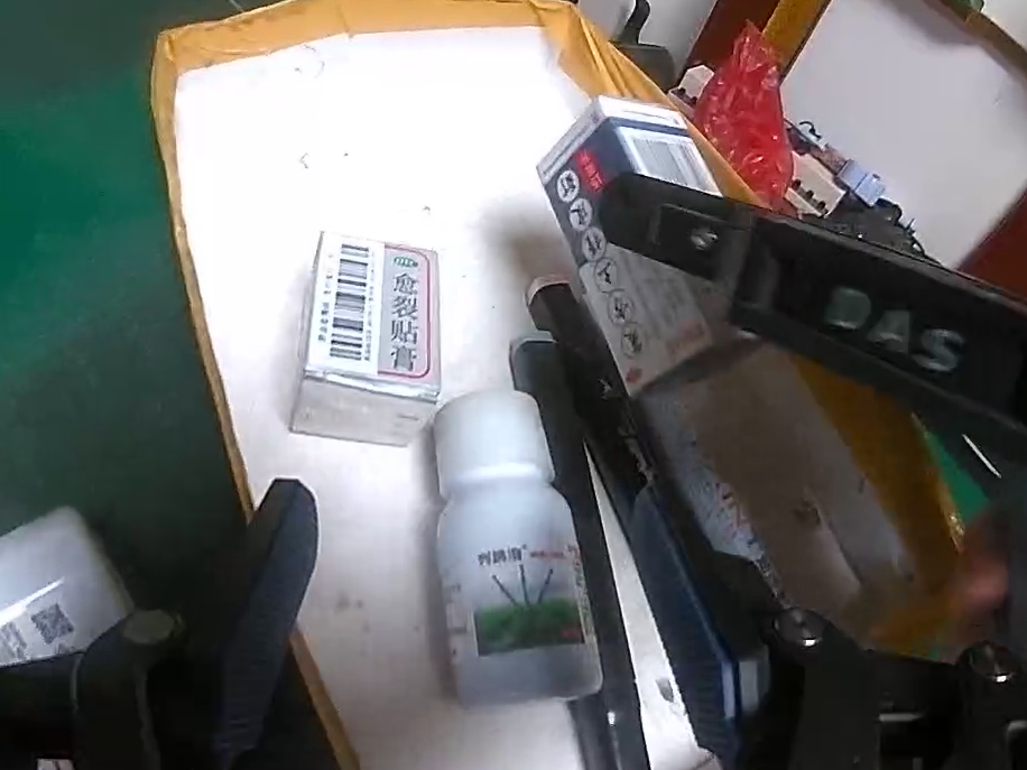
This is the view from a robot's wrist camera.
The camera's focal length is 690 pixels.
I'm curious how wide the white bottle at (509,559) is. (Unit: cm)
3.2
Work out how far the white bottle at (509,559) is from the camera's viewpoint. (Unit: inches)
5.8
